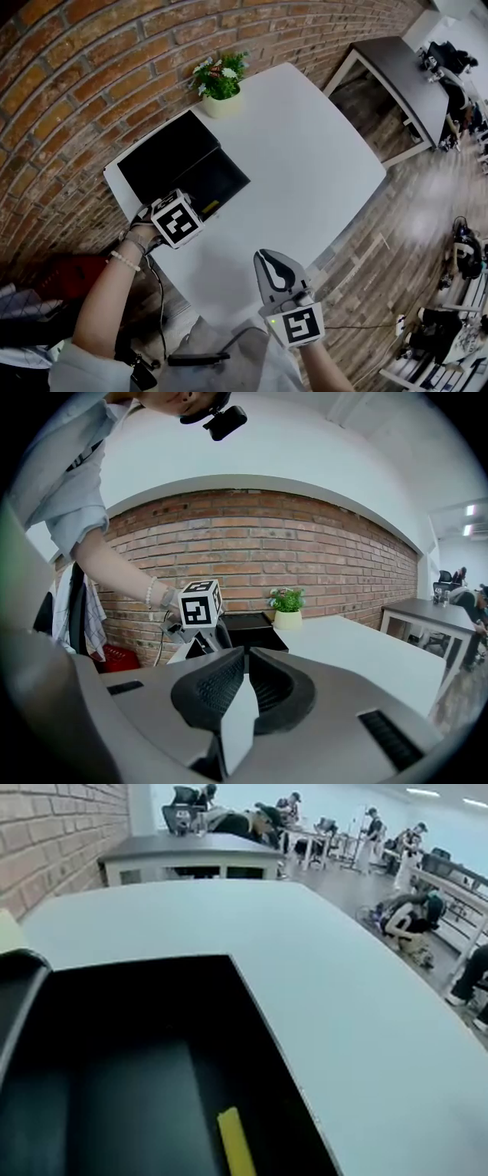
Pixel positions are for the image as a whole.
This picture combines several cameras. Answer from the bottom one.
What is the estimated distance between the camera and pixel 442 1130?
0.136 m

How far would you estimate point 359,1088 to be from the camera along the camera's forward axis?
0.536ft

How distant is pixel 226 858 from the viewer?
1190 mm

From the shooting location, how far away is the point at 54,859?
0.605 m

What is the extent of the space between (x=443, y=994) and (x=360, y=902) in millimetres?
1903

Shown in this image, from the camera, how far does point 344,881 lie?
14.028 feet

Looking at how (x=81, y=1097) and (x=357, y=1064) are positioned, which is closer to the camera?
(x=81, y=1097)

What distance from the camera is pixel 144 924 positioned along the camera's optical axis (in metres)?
0.386

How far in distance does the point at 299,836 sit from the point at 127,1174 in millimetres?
5827

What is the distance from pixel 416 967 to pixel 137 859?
2.396 meters

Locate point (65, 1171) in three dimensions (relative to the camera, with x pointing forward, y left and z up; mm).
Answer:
(96, 106, -104)

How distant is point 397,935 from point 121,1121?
116.14 inches

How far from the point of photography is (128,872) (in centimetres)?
123.3

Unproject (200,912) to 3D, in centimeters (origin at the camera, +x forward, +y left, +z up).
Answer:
(43.3, 7.2, 11.4)

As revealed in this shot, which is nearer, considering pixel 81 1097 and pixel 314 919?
pixel 81 1097

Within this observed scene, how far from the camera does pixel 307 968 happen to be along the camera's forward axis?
0.983 ft
